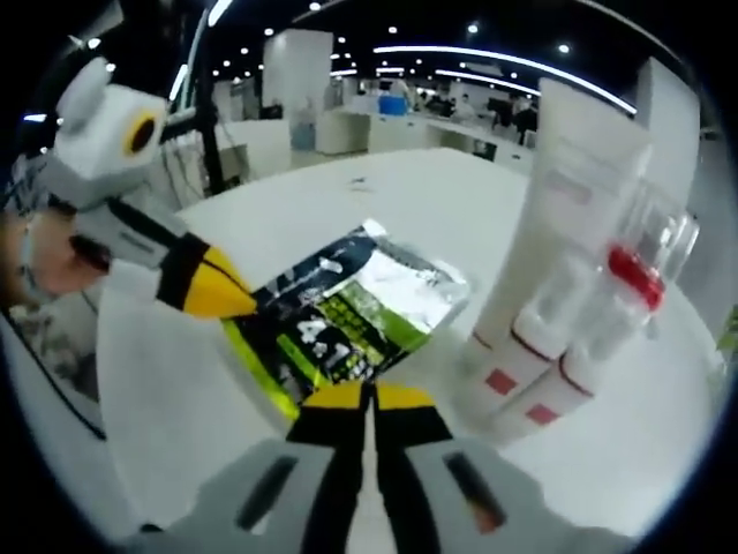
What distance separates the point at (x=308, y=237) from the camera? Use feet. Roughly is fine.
1 foot
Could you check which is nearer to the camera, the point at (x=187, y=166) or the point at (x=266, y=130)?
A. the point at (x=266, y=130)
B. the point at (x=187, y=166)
B.
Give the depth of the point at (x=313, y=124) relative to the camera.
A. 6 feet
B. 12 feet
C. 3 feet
B.
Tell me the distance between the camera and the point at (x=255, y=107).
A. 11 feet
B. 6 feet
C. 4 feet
A.
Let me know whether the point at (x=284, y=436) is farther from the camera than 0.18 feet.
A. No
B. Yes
B.
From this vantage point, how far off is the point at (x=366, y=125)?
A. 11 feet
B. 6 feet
A.
